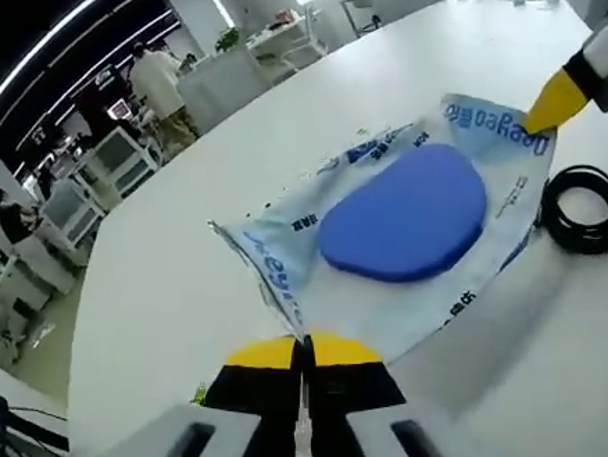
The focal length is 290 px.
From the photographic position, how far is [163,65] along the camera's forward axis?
203.9 cm

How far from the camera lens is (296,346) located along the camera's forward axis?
3.90 inches

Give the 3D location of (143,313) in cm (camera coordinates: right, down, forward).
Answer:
(-25.1, 13.8, 39.9)

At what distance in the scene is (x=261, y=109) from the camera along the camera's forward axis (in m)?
0.791

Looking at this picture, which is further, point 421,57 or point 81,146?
point 81,146

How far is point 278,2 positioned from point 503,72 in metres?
4.723

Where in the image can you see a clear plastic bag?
(475, 174)

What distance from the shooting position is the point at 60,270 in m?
2.519

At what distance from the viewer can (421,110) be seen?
1.403 feet

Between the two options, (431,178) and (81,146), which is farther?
(81,146)

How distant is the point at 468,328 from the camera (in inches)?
7.81

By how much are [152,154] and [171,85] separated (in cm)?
65.8

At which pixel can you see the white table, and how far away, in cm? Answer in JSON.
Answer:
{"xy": [183, 250], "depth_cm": 46.3}

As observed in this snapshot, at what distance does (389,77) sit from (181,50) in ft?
18.970

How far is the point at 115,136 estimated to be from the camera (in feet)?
6.502

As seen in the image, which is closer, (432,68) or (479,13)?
(432,68)

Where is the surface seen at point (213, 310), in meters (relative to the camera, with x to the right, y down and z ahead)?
(-0.112, 0.103, 0.341)

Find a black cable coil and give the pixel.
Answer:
(583, 209)

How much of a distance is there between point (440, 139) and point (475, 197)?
5.8 centimetres

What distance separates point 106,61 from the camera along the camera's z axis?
13.282 ft
